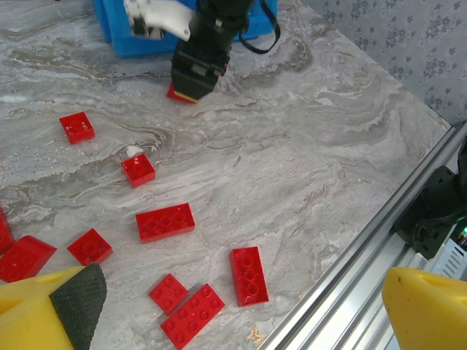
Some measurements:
Holding the gripper still, which way must the studded red block seen at (182, 326) be shifted, left or right as the camera sees it, to end up at the gripper? Format: JSON
Answer:
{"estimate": "right"}
With y measured upward from the image's bottom edge, is the y of the studded red block seen at (182, 326) greater than the y of the red lego seen at (245, 262)? Format: JSON
Answer:
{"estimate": "no"}
In the camera image, which side of the studded red block seen at (182, 326), left or right, is the one farther from the gripper? Format: JSON
Answer:
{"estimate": "left"}
